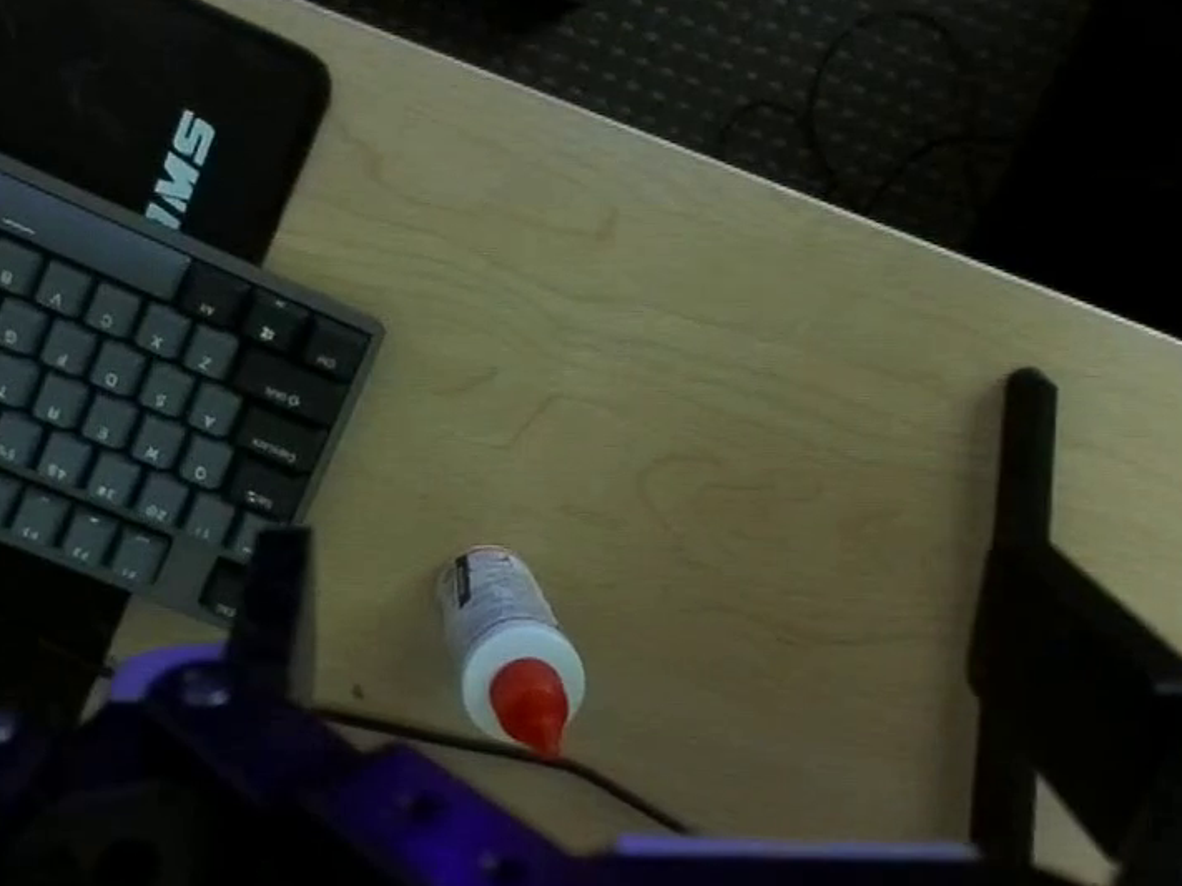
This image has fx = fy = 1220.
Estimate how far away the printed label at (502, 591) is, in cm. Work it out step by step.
Actual span ≈ 3.7 cm
Opposite edges: (442, 613), (535, 580)
Span in pixels = √((535 - 442)² + (613 - 580)²) = 99 px
Distance from the camera = focal length × actual span / span in pixels = 1220 × 3.7 / 99 = 45.6 cm
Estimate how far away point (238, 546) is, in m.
0.461
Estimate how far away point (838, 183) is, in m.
1.312
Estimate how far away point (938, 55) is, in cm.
128.7
